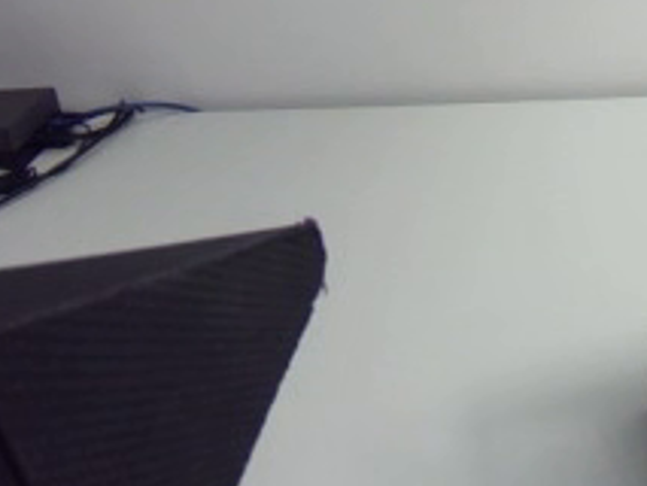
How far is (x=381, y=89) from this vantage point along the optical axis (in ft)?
2.547

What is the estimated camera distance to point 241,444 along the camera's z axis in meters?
0.092

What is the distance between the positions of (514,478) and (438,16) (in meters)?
0.512

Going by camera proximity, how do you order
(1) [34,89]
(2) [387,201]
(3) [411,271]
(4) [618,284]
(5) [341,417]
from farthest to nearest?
(1) [34,89] > (2) [387,201] > (3) [411,271] > (4) [618,284] > (5) [341,417]

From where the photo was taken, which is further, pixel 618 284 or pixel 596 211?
pixel 596 211

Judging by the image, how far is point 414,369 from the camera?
44.9 cm

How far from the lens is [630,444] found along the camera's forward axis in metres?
0.360

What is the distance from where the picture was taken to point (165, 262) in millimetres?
80

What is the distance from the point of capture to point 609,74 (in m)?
0.701

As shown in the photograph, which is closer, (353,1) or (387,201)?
(387,201)

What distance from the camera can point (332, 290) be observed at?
1.736 ft

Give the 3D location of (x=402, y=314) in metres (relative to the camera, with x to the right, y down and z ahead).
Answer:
(0.055, 0.051, 0.494)

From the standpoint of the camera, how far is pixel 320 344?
1.591 ft

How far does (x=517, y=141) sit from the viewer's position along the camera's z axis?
0.661 metres

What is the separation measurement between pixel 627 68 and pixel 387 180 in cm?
30.9

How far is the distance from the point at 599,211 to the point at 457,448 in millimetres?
265

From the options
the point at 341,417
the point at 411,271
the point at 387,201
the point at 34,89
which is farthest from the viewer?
the point at 34,89

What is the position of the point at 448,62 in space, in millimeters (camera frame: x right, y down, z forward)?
(137, -201, 738)

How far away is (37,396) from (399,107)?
2.474ft

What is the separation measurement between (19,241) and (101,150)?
184 millimetres

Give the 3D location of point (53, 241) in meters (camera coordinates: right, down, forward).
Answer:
(-0.268, 0.012, 0.647)

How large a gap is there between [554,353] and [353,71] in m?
0.448

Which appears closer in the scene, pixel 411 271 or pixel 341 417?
pixel 341 417
